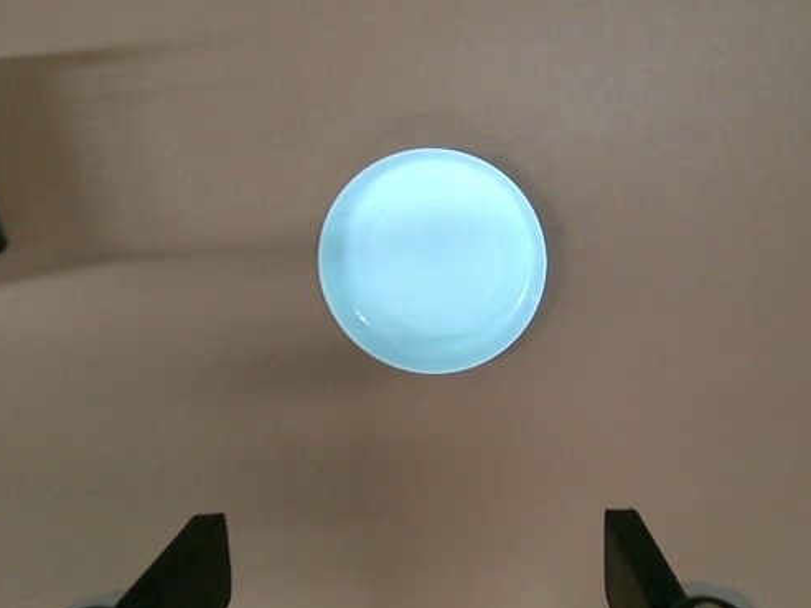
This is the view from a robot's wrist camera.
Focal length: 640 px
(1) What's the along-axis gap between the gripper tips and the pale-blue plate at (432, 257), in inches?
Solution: 14.5 inches forward.
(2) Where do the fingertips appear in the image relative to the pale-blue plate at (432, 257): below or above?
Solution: Below.
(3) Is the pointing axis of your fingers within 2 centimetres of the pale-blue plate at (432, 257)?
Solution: No
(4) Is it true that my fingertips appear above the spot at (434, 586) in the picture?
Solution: Yes.
